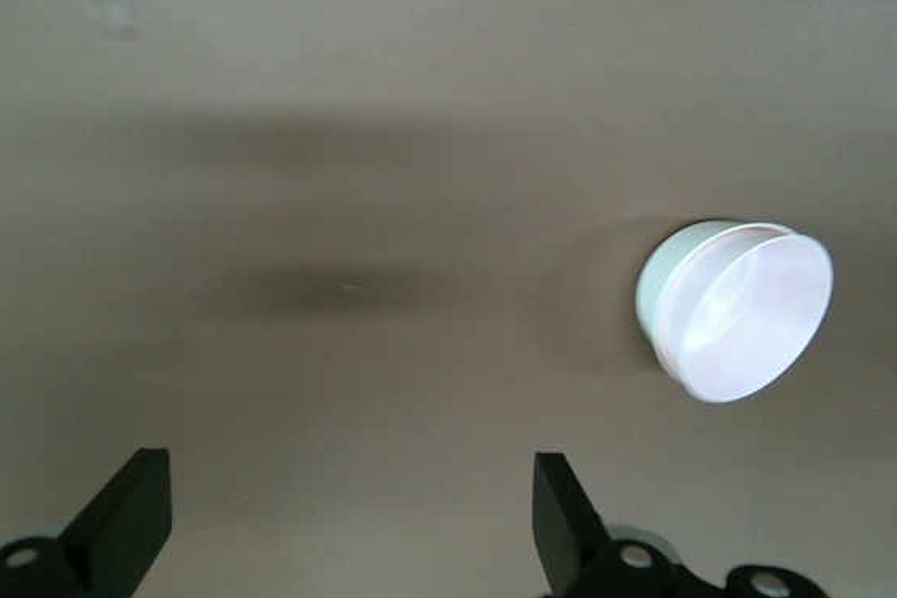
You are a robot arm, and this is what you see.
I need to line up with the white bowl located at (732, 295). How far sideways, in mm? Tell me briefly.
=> 252 millimetres to the right, more or less.
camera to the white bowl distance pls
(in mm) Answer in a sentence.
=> The white bowl sits about 438 millimetres away.
